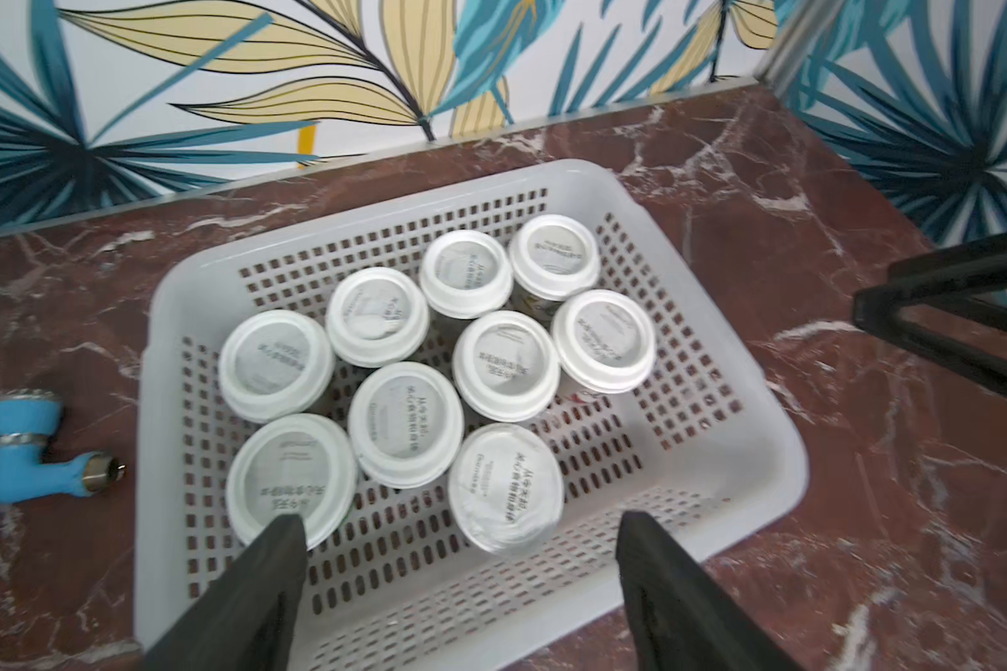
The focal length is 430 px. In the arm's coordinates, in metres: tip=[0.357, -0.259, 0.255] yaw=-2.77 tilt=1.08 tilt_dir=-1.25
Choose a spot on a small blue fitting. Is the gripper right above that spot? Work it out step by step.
Small blue fitting: pixel (12, 478)
Going straight down, the gripper lands at: (432, 578)
Offset right in the picture ≈ -0.292 m
Offset up in the picture ≈ 0.055 m
Picture right, in the arm's axes = (cos(yaw), sin(yaw)) = (cos(-2.77), sin(-2.77)) = (-0.932, -0.363)
Picture up, in the arm's axes = (-sin(yaw), cos(yaw)) = (0.363, -0.932)
Move = offset right × picture right + offset up × picture up = -0.292 × (-0.932, -0.363) + 0.055 × (0.363, -0.932) = (0.292, 0.055) m
Goal = tip + move = (0.357, -0.259) + (0.292, 0.055) = (0.649, -0.204) m
Distance to move = √(0.292² + 0.055²) = 0.297 m
Lined up (within 0.02 m)? 0.297 ≥ 0.02, so no
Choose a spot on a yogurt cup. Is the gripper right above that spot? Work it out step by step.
Yogurt cup: pixel (407, 417)
Going straight down, the gripper lands at: (432, 578)
Offset right in the picture ≈ -0.021 m
Offset up in the picture ≈ 0.079 m
Picture right, in the arm's axes = (cos(yaw), sin(yaw)) = (cos(-2.77), sin(-2.77)) = (-0.932, -0.363)
Picture up, in the arm's axes = (-sin(yaw), cos(yaw)) = (0.363, -0.932)
Move = offset right × picture right + offset up × picture up = -0.021 × (-0.932, -0.363) + 0.079 × (0.363, -0.932) = (0.048, -0.066) m
Goal = tip + move = (0.357, -0.259) + (0.048, -0.066) = (0.405, -0.325) m
Distance to move = √(0.048² + (-0.066)²) = 0.082 m
Lined up (within 0.02 m)? 0.082 ≥ 0.02, so no
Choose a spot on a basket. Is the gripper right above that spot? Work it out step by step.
Basket: pixel (687, 449)
Going straight down, the gripper lands at: (432, 578)
Offset right in the picture ≈ 0.177 m
Offset up in the picture ≈ 0.069 m
Picture right, in the arm's axes = (cos(yaw), sin(yaw)) = (cos(-2.77), sin(-2.77)) = (-0.932, -0.363)
Picture up, in the arm's axes = (-sin(yaw), cos(yaw)) = (0.363, -0.932)
Move = offset right × picture right + offset up × picture up = 0.177 × (-0.932, -0.363) + 0.069 × (0.363, -0.932) = (-0.140, -0.129) m
Goal = tip + move = (0.357, -0.259) + (-0.140, -0.129) = (0.217, -0.388) m
Distance to move = √((-0.140)² + (-0.129)²) = 0.190 m
Lined up (within 0.02 m)? 0.190 ≥ 0.02, so no
